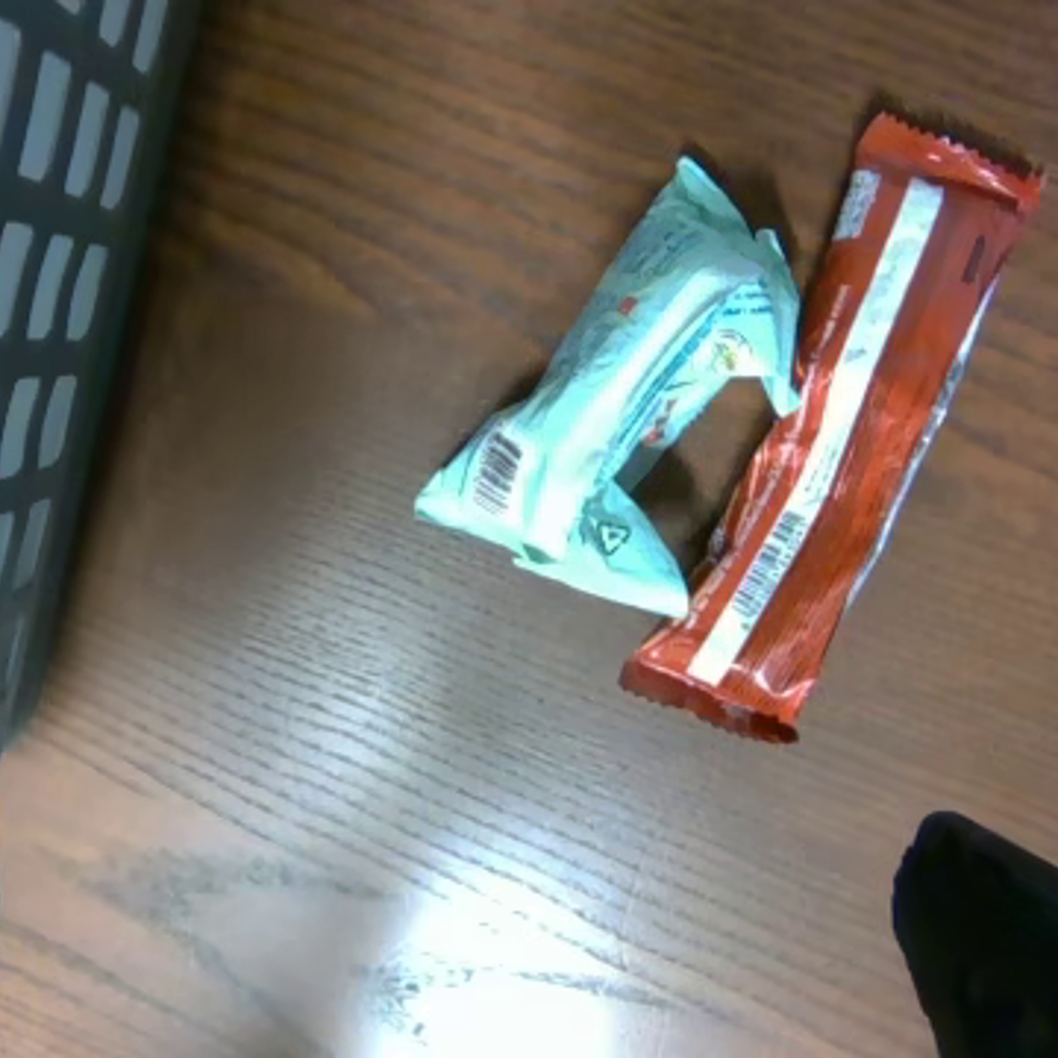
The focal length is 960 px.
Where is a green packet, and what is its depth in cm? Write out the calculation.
Location: (686, 321)
Endpoints: (537, 572), (782, 256)
Span in pixels = √((782 - 537)² + (572 - 256)²) = 400 px
Real span ≈ 10.6 cm
Distance from the camera = focal length × real span / span in pixels = 960 × 10.6 / 400 = 25.4 cm
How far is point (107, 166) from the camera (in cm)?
24.4
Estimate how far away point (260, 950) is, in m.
0.335
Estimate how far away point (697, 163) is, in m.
0.276
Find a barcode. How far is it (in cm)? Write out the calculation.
Location: (498, 454)
Endpoints: (488, 514), (504, 439)
Span in pixels = √((504 - 488)² + (514 - 439)²) = 77 px
Real span ≈ 2.2 cm
Distance from the camera = focal length × real span / span in pixels = 960 × 2.2 / 77 = 27.4 cm
